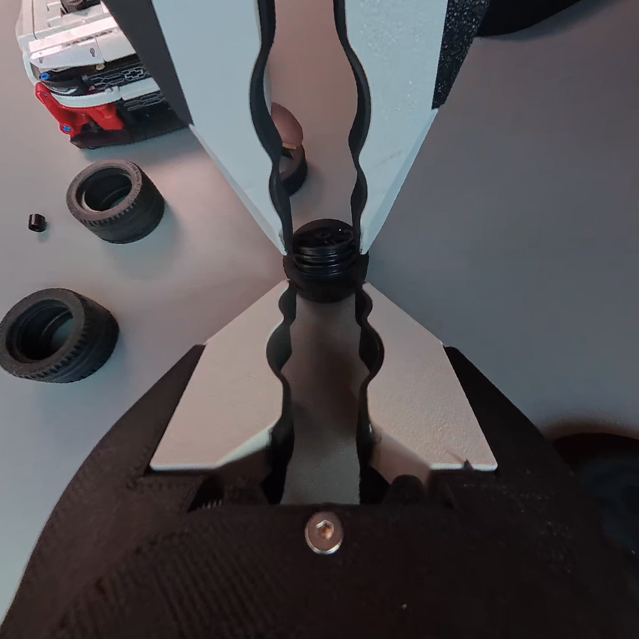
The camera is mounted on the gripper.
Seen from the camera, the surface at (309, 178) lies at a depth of 19.1 centimetres.
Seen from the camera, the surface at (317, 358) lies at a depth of 15.6 centimetres.
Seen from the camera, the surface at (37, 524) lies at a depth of 14.2 centimetres.
